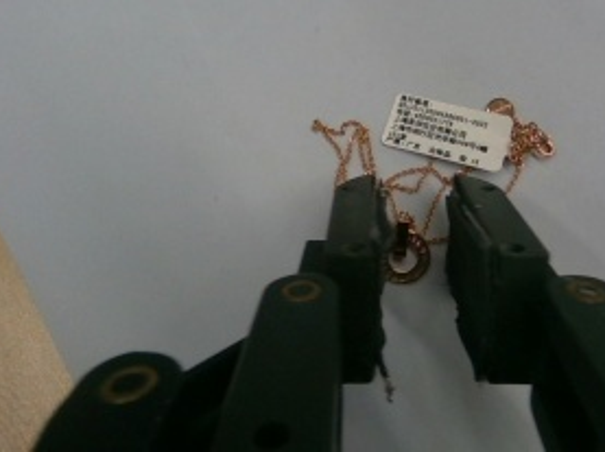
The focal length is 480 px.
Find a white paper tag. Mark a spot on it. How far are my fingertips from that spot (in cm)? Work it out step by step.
Where the fingertips would meet: at (412, 226), depth ≈ 11.2 cm
White paper tag: at (451, 132), depth ≈ 12.0 cm
Ahead = object depth − fingertip depth = 12.0 − 11.2 = 0.8 cm
Right of the fingertips ≈ 1.0 cm
Down from the fingertips ≈ -2.3 cm
Total distance = √(ahead² + right² + down²) = √(0.8² + 1.0² + (-2.3)²) = 2.6 cm
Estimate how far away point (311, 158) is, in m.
0.121
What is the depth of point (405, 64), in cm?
12.8
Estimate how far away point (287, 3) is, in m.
0.133
